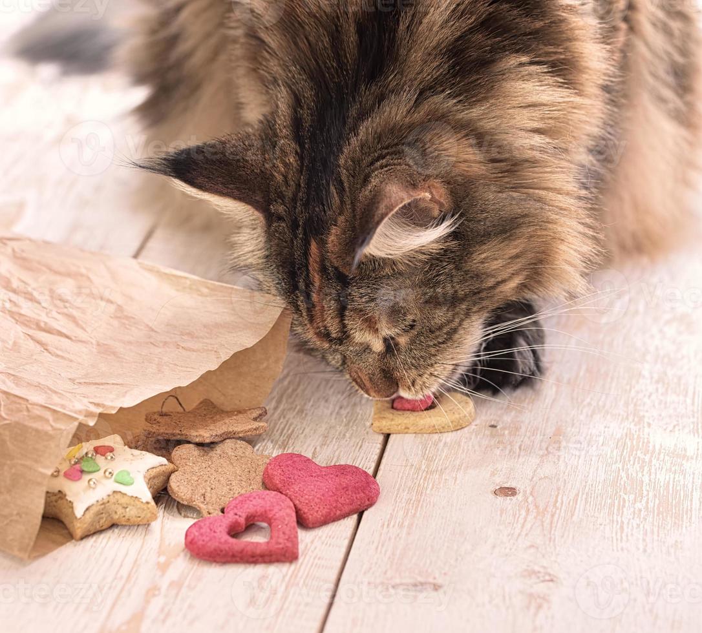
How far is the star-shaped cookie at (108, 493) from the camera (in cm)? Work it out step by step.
Edges: (47, 485), (166, 485)
Physical size ≈ 5.3 cm
Size in the image = 166 − 47 = 119 px
Focal length ≈ 2310 px
Distance = focal length × physical size ÷ size in the image = 2310 × 5.3 ÷ 119 = 102.9 cm
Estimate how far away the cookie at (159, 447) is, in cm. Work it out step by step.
Edges: (134, 436), (185, 443)
Physical size ≈ 2.4 cm
Size in the image = √((185 − 134)² + (443 − 436)²) = 51 px
Distance = focal length × physical size ÷ size in the image = 2310 × 2.4 ÷ 51 = 108.7 cm
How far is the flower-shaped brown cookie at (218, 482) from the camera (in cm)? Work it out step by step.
Edges: (167, 485), (263, 485)
Physical size ≈ 4.4 cm
Size in the image = 263 − 167 = 96 px
Distance = focal length × physical size ÷ size in the image = 2310 × 4.4 ÷ 96 = 105.9 cm
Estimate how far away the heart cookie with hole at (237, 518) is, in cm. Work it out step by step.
Edges: (185, 533), (297, 527)
Physical size ≈ 5.0 cm
Size in the image = √((297 − 185)² + (533 − 527)²) = 112 px
Distance = focal length × physical size ÷ size in the image = 2310 × 5.0 ÷ 112 = 103.1 cm
